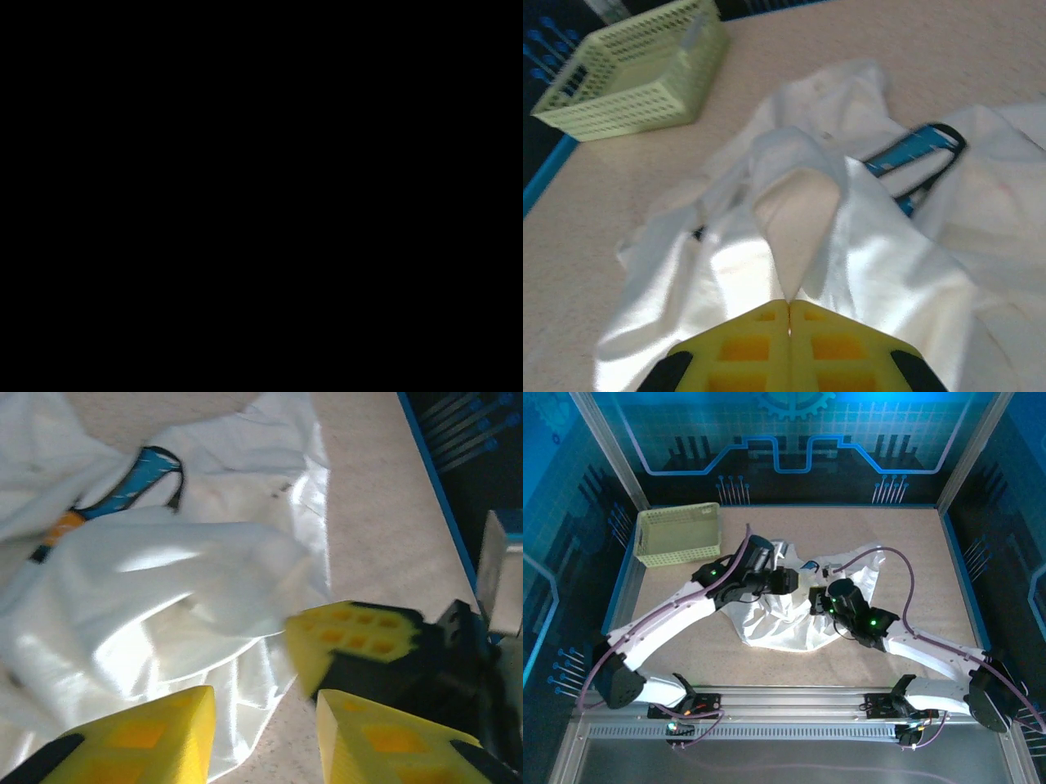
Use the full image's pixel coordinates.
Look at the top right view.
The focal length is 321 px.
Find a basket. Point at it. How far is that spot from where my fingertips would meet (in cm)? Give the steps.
Where the fingertips would meet: at (790, 318), depth ≈ 9.3 cm
Basket: at (645, 114), depth ≈ 46.3 cm
Forward = object depth − fingertip depth = 46.3 − 9.3 = 37.0 cm
Right of the fingertips ≈ -20.5 cm
Down from the fingertips ≈ -15.8 cm
Straight-line distance = √(forward² + right² + down²) = √(37.0² + (-20.5)² + (-15.8)²) = 45.2 cm
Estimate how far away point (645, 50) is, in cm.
60.9
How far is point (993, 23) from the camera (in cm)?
34.3
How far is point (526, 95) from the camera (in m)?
0.57
